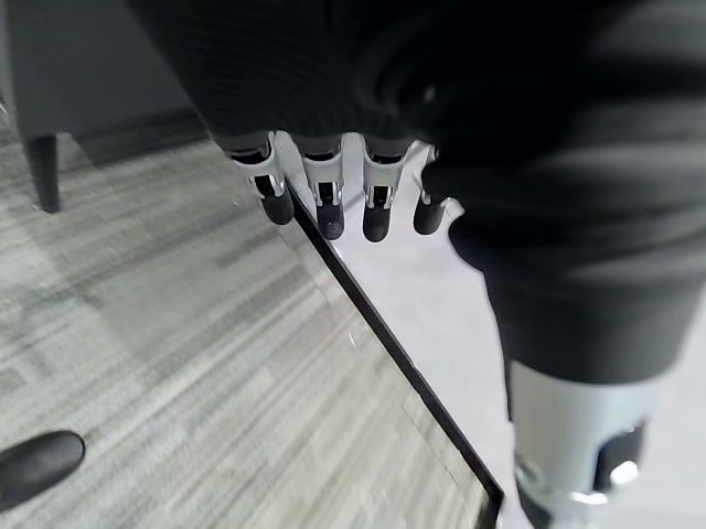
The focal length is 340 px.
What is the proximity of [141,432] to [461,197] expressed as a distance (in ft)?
1.927

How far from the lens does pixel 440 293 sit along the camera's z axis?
71.7cm

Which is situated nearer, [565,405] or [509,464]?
[565,405]

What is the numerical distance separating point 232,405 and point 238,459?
3.40 inches

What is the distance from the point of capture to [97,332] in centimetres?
49.7

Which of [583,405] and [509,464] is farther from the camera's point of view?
[509,464]

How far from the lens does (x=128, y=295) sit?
54.1cm

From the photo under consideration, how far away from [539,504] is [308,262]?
76.2cm

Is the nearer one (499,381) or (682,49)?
(682,49)

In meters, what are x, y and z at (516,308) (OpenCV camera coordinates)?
(0.030, 0.004, 0.066)

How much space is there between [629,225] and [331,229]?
14.9 centimetres

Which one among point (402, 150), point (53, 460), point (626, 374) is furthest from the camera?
point (53, 460)

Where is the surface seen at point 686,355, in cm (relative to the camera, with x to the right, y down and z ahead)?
(51.5, 11.0, 54.1)

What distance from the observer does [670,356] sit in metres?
0.063

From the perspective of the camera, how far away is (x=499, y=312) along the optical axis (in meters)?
0.074

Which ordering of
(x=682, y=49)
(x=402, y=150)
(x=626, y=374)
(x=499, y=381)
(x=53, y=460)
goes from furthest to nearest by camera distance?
(x=499, y=381)
(x=53, y=460)
(x=402, y=150)
(x=626, y=374)
(x=682, y=49)

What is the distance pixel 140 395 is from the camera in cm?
50.7

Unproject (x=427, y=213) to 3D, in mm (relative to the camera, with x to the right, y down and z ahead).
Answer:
(33, -36, 169)

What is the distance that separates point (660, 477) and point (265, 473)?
2.442 feet

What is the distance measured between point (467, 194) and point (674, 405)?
30.01 inches

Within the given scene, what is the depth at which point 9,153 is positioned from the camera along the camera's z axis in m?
0.491

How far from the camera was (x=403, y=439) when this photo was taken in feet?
2.744

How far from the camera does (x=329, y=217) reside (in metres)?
0.177
